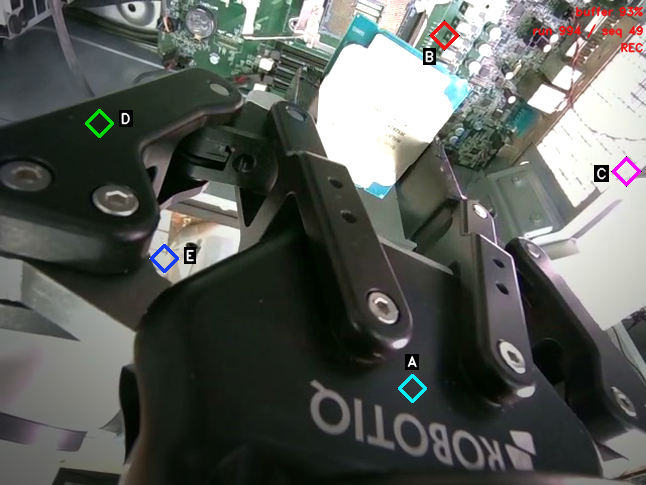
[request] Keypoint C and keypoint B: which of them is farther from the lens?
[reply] keypoint B
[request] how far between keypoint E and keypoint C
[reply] 18.5 inches
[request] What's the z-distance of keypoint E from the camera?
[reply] 19.9 inches
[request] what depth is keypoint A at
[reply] 2.4 inches
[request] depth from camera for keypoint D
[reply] 2.7 inches
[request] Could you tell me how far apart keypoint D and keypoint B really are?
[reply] 11.6 inches
